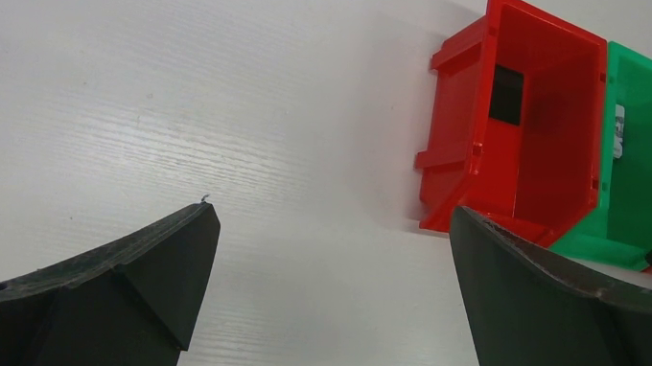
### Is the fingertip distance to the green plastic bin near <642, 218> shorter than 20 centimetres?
no

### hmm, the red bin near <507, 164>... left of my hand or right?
right

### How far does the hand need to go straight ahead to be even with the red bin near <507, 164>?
6.5 inches

